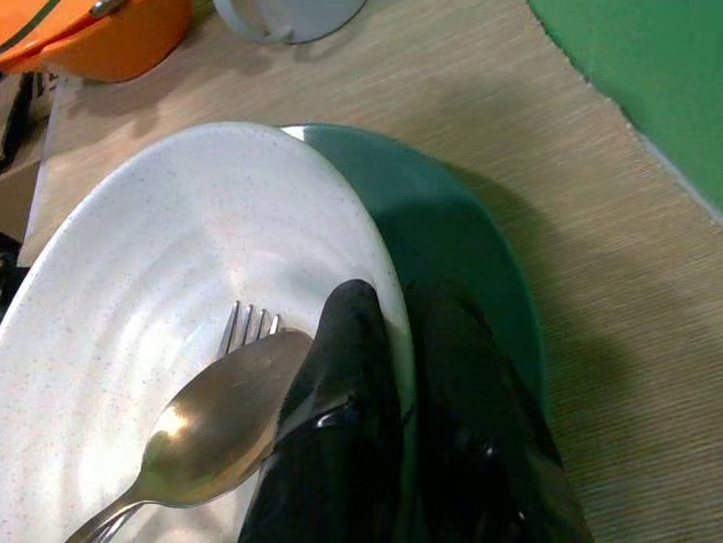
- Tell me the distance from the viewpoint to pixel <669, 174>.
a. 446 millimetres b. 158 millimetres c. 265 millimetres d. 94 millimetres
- b. 158 millimetres
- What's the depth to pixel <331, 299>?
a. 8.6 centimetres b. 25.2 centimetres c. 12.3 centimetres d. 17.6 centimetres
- a. 8.6 centimetres
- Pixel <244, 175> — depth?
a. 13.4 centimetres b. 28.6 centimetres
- a. 13.4 centimetres
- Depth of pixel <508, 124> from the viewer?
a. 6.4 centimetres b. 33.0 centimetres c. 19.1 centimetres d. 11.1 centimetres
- c. 19.1 centimetres
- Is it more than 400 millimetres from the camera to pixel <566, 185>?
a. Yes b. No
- b. No
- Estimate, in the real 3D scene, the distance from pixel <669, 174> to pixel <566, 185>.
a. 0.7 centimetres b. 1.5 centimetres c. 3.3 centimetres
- c. 3.3 centimetres
